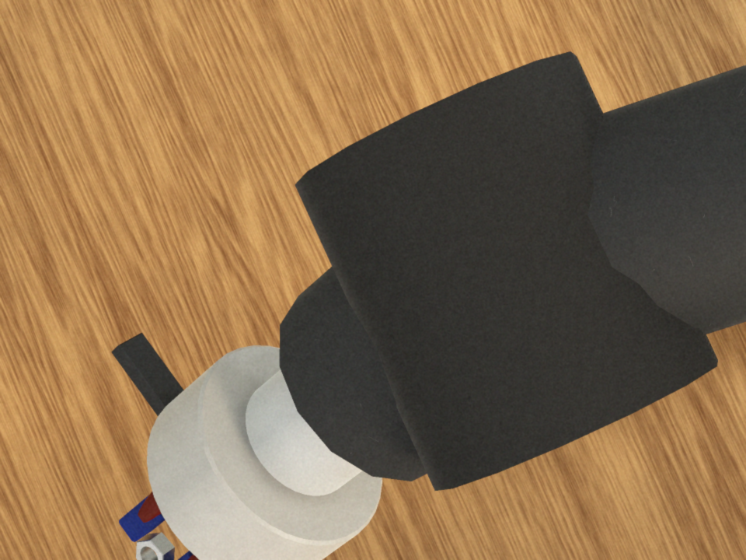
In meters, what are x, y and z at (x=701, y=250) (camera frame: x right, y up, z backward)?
(0.092, 0.008, -0.534)

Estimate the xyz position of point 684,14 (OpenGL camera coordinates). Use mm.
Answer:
(173, 147, -1057)

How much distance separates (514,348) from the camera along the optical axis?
528 mm

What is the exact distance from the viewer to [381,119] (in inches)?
41.51

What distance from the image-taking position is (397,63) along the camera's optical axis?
1056 millimetres

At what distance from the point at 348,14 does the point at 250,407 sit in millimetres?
464

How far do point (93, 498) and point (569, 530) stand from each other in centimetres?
26.2

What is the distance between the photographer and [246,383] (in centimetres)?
64.7

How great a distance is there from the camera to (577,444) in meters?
1.047

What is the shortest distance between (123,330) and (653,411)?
29.5 centimetres

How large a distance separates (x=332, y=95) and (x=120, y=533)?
0.268 meters

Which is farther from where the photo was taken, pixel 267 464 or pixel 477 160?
pixel 267 464

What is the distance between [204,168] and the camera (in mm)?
1053

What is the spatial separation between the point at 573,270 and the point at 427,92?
535 millimetres

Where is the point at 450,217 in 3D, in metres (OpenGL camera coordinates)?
(0.021, 0.017, -0.530)

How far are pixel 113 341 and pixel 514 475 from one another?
9.17 inches

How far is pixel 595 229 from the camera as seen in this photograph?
0.536 m

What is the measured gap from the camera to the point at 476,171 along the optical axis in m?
0.530

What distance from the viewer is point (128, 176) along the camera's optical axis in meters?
1.053

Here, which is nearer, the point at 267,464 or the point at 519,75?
the point at 519,75
